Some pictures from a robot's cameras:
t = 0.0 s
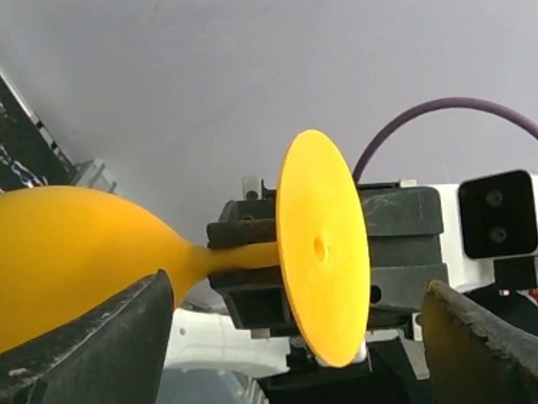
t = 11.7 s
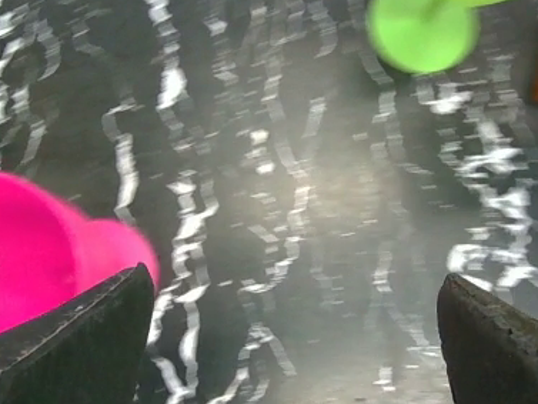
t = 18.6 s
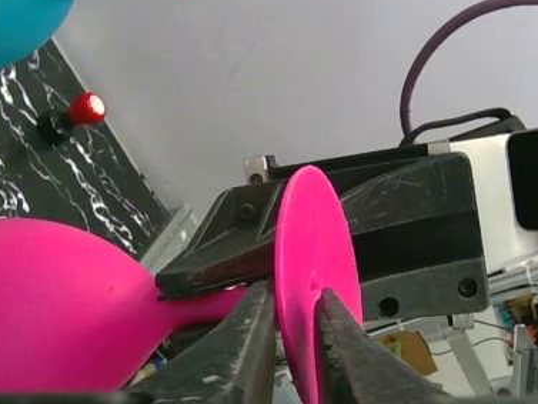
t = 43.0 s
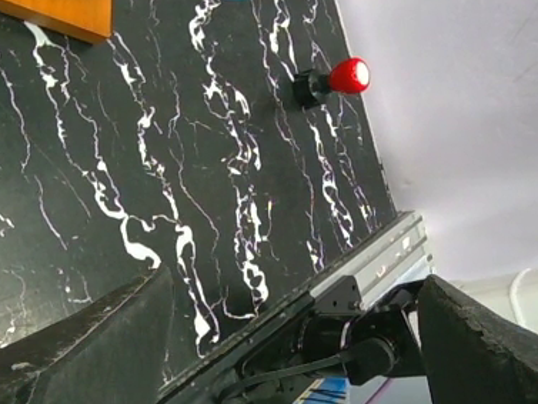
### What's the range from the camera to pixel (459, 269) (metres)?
0.753

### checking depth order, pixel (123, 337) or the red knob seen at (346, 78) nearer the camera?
pixel (123, 337)

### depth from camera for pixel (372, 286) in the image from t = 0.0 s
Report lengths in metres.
0.238

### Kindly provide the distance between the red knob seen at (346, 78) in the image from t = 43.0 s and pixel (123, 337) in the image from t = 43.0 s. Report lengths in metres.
0.492

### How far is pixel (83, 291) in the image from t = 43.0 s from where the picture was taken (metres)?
0.398

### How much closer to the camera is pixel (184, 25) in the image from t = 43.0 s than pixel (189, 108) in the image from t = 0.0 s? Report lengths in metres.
0.170

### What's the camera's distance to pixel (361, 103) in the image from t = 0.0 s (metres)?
0.640

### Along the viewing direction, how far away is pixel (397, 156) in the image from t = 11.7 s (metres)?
0.385

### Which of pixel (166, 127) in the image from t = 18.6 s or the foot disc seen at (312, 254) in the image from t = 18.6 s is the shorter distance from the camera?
foot disc seen at (312, 254) in the image from t = 18.6 s

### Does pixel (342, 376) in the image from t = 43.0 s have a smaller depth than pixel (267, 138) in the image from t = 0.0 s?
Yes.

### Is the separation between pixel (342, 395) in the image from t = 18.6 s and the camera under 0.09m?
Yes.

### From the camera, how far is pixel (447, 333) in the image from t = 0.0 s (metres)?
0.110

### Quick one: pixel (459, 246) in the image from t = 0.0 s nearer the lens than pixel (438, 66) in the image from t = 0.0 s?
Yes.

